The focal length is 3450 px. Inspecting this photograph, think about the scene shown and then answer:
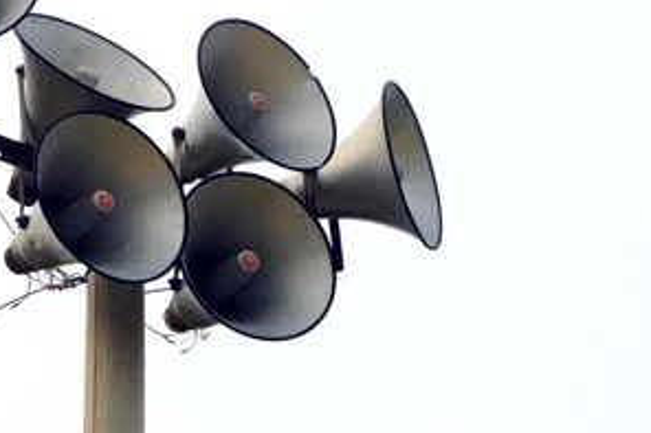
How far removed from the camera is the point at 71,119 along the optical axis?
1085cm

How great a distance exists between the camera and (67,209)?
35.6ft

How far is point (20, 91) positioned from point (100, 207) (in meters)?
0.88

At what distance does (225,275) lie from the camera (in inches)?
453

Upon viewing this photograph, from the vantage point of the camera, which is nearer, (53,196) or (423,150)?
(53,196)

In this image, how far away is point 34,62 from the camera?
11.4 meters

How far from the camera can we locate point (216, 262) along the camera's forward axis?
455 inches

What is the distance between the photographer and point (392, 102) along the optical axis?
12.6 meters

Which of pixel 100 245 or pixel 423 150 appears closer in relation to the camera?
pixel 100 245

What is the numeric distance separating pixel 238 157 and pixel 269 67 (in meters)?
0.78

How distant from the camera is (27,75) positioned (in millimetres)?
11512

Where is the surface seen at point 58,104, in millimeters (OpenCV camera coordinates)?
(-883, -370, 11376)

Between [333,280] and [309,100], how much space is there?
112 centimetres

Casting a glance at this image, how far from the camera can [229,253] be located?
456 inches

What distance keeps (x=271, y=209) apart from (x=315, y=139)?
712 mm

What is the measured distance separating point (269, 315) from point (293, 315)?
81 mm

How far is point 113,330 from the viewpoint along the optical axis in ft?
36.2

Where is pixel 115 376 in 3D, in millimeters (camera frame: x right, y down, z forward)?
(-661, 506, 10858)

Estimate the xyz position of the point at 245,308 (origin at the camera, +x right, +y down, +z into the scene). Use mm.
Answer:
(-267, 308, 11489)

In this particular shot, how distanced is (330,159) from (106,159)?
1.65 m
